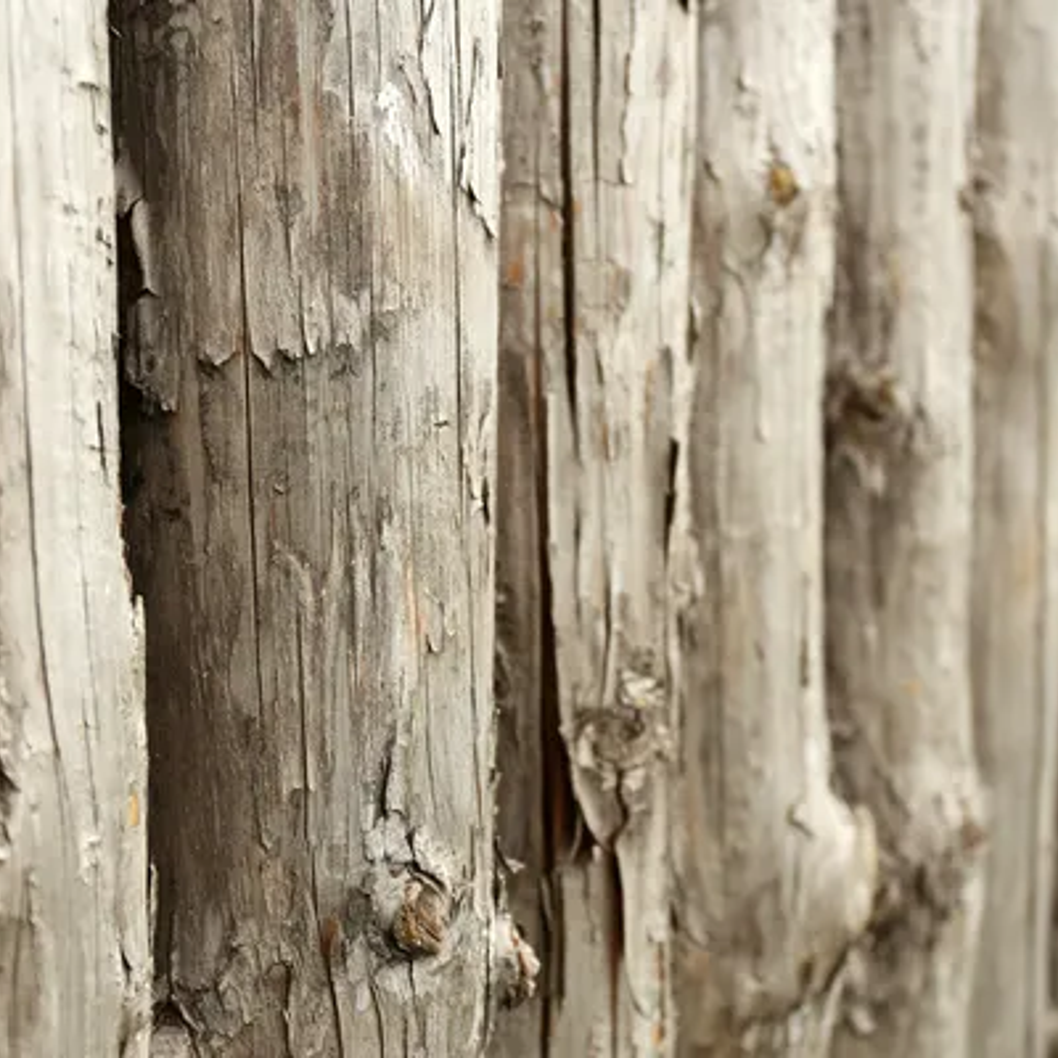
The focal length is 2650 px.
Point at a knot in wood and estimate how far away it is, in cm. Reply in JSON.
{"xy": [622, 728], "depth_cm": 93.6}
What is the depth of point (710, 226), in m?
0.968
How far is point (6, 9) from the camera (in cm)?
76.8
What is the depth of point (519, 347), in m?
0.921
